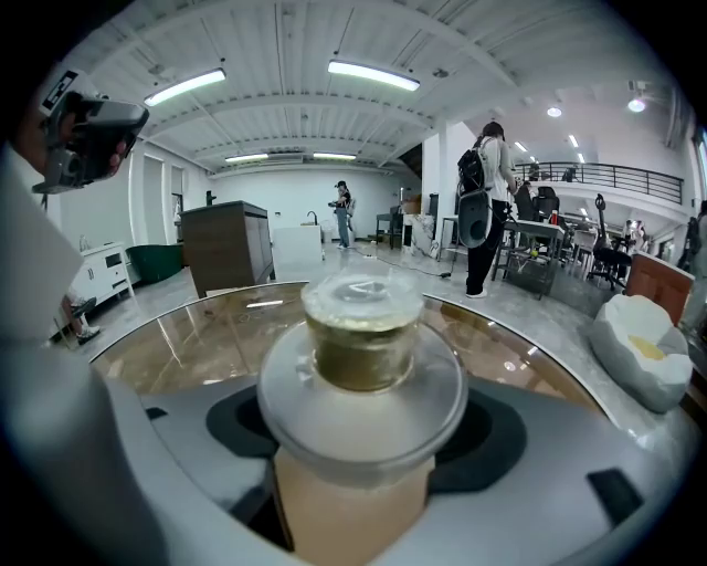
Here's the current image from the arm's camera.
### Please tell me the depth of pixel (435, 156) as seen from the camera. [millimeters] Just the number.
3137

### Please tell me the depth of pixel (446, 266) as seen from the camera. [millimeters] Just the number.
2407

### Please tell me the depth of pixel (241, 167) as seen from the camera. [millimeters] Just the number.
3957

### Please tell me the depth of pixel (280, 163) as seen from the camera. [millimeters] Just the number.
4159

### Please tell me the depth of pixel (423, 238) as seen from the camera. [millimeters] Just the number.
3145

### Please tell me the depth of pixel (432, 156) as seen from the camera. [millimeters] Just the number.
3150

